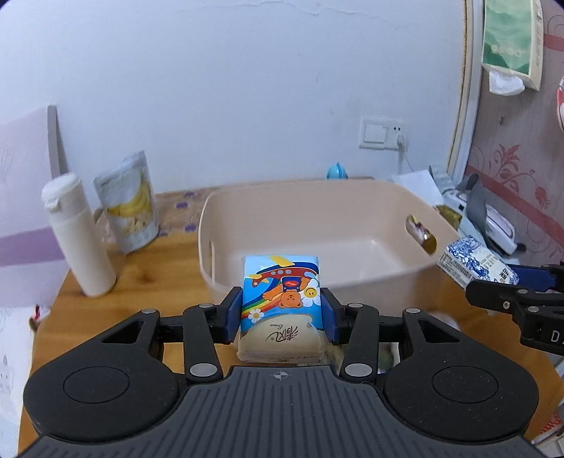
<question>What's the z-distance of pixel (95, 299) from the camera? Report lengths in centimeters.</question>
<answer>About 31.9 centimeters</answer>
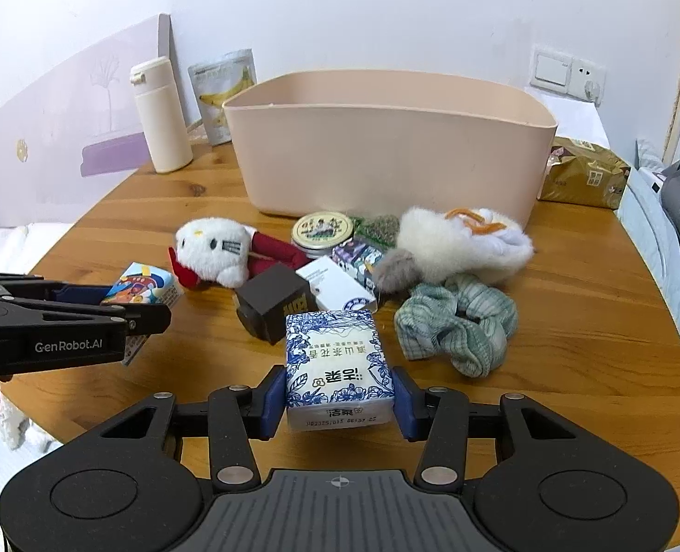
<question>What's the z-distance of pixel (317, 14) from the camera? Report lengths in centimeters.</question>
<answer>About 55.2 centimeters</answer>
